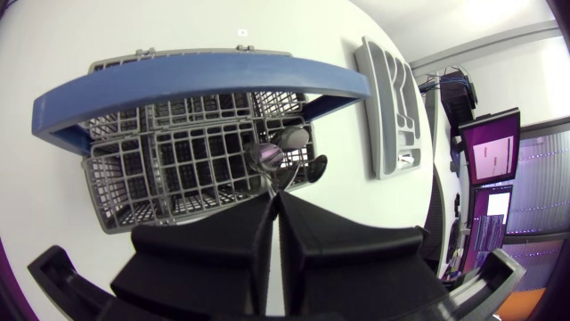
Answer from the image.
> Is the blue handle at (205, 76) nearer the camera than the spoon bowls at (266, 156), or is it the reverse?
the blue handle
> Is the surface at (201, 33) nearer the camera than the surface at (133, 60), or is it the reverse?
the surface at (133, 60)
> Is the surface at (386, 71) nearer the camera than the surface at (187, 43), or is it the reverse?
the surface at (187, 43)
> Is the surface at (200, 37) nearer the camera than the surface at (339, 179), or is it the reverse?
the surface at (200, 37)
> Tell me the distance between the camera and the surface at (344, 160). Give it in cm.
around 40.1 cm
> In the actual world, the spoon bowls at (266, 156) is how far from the surface at (187, 43)? Give it in cm.
around 24.4 cm
